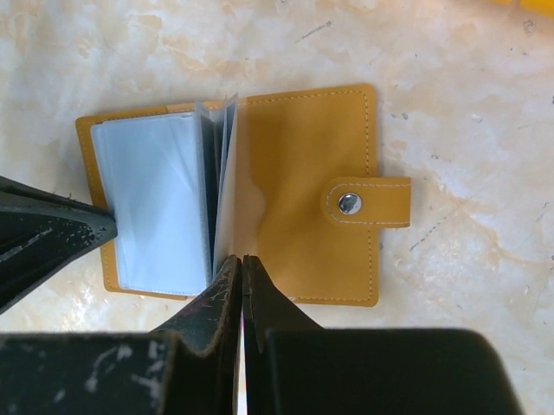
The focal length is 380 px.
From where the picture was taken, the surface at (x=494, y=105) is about 16.0 cm away.
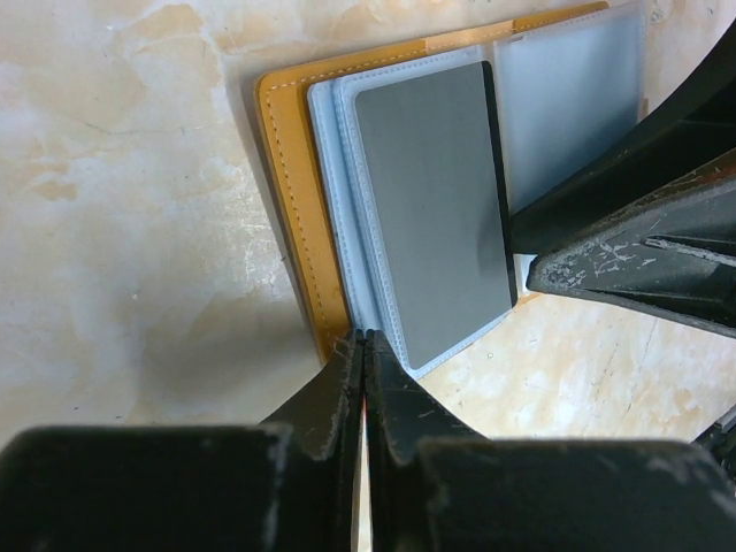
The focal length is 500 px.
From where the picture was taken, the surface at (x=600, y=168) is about 16.8 cm away.
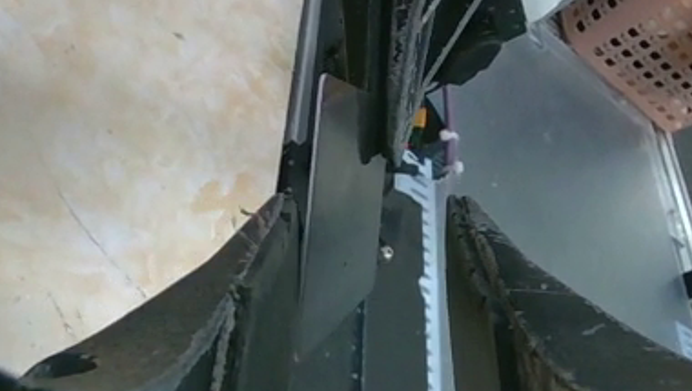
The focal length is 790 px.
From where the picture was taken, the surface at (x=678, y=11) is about 83.1 cm away.
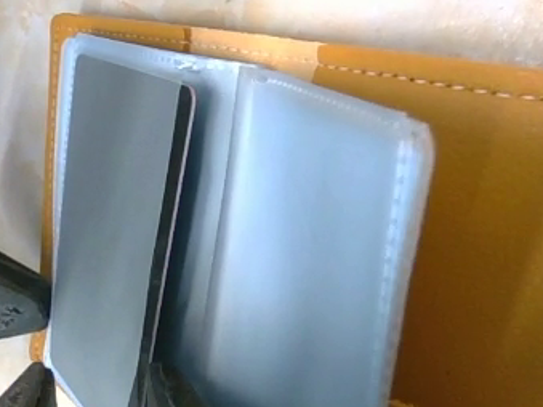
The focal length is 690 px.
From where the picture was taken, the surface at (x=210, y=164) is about 13.1 cm away.
